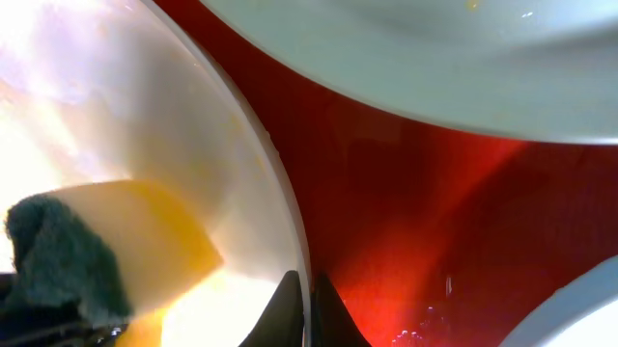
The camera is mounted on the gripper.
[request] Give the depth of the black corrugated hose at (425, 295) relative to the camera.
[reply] I can't see the black corrugated hose here.
